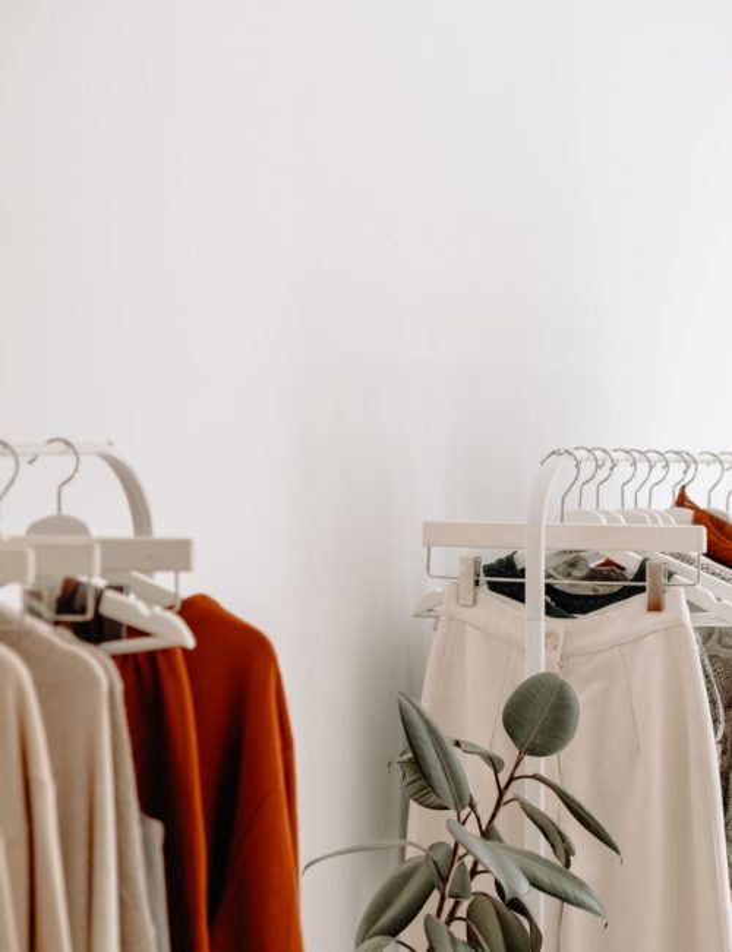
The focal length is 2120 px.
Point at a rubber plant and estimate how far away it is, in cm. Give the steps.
Pixel: (479, 837)
Endpoints: (429, 951), (549, 672)
Apparent size = sqrt((549 - 429)**2 + (951 - 672)**2) = 304 px
True size ~ 36.3 cm
Distance = focal length * true size / apparent size = 2120 * 36.3 / 304 = 253.1 cm
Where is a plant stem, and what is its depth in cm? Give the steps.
Pixel: (483, 832)
Endpoints: (447, 923), (520, 752)
Apparent size = sqrt((520 - 447)**2 + (923 - 752)**2) = 186 px
True size ~ 24.3 cm
Distance = focal length * true size / apparent size = 2120 * 24.3 / 186 = 277.0 cm
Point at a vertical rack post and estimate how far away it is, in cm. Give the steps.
Pixel: (538, 626)
Endpoints: (538, 920), (542, 463)
Apparent size = sqrt((542 - 538)**2 + (920 - 463)**2) = 457 px
True size ~ 60.3 cm
Distance = focal length * true size / apparent size = 2120 * 60.3 / 457 = 279.7 cm
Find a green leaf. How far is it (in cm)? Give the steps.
Pixel: (365, 850)
Endpoints: (303, 866), (423, 847)
Apparent size = sqrt((423 - 303)**2 + (866 - 847)**2) = 121 px
True size ~ 14.8 cm
Distance = focal length * true size / apparent size = 2120 * 14.8 / 121 = 259.3 cm
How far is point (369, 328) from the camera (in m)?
3.21
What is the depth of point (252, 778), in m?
2.31
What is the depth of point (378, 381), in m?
3.23
